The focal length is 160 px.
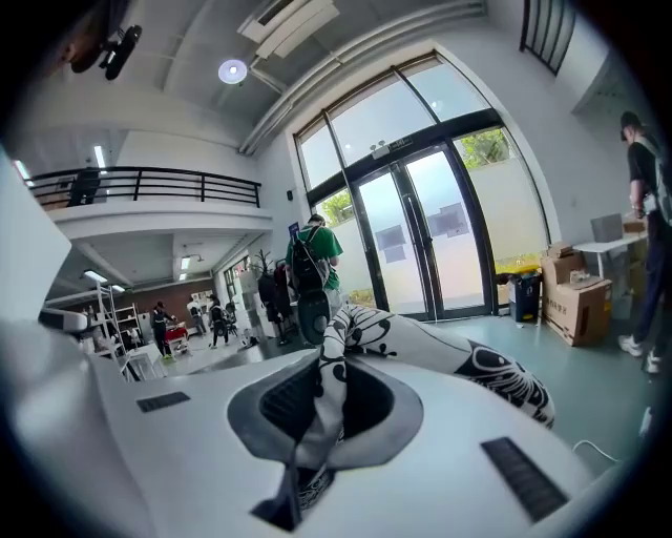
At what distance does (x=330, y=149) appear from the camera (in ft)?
8.859

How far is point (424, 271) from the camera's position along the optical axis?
207.2cm

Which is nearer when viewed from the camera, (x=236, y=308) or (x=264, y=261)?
(x=264, y=261)

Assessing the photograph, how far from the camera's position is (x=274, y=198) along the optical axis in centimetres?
330.7

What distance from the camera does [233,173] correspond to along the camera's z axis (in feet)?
10.219

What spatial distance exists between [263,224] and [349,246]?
202.2 centimetres

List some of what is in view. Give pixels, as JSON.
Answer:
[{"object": "cushion", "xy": [462, 363]}]

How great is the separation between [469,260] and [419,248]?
2.325ft

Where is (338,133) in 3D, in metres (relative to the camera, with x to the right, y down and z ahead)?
(0.132, -2.706, 2.534)

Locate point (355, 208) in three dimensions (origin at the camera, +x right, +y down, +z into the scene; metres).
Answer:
(0.391, -1.055, 2.522)

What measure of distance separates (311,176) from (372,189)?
1.479 metres

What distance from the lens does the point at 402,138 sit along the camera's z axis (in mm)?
1860

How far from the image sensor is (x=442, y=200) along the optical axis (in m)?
1.798

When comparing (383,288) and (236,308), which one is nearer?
(383,288)

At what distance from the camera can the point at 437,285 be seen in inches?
78.23

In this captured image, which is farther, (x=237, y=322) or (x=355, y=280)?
(x=237, y=322)

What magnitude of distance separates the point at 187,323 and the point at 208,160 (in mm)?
6079

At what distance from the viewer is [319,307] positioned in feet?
4.252
